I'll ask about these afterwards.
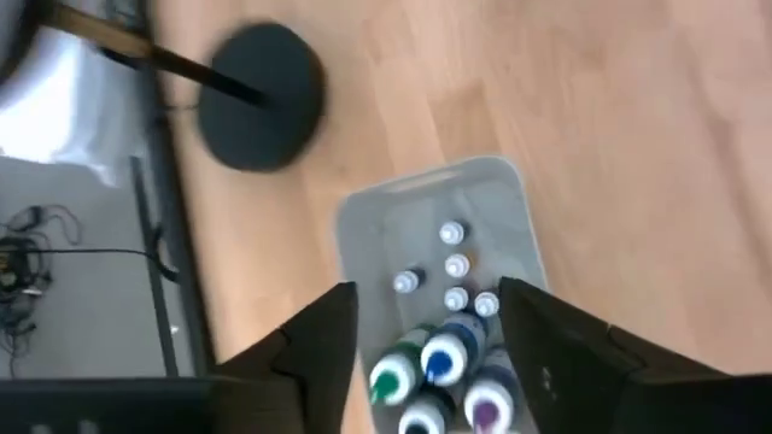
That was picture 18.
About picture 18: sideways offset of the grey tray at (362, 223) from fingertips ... 3cm to the left
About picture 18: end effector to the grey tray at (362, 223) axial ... 19cm
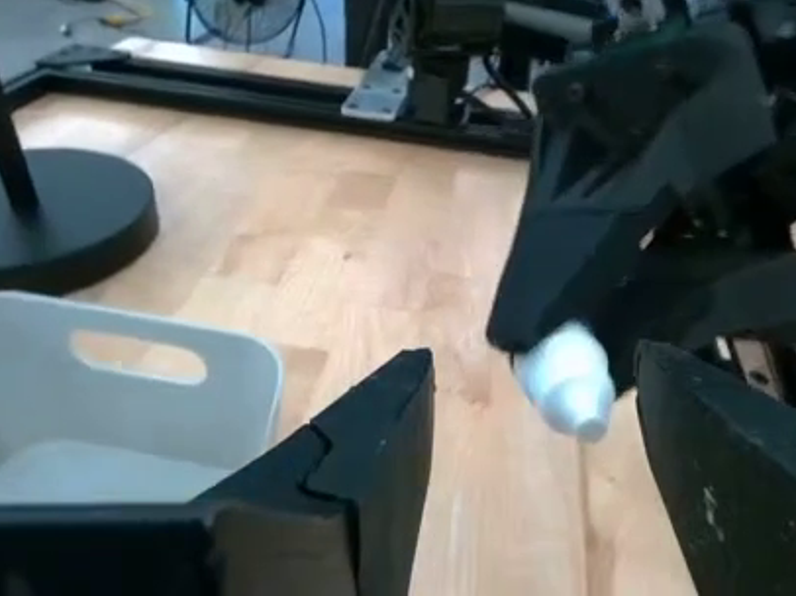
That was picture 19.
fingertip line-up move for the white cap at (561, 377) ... 1cm to the right and 1cm down
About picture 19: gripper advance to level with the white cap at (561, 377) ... 1cm
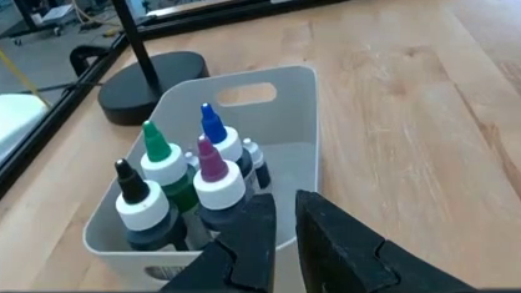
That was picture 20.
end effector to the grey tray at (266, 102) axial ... 26cm
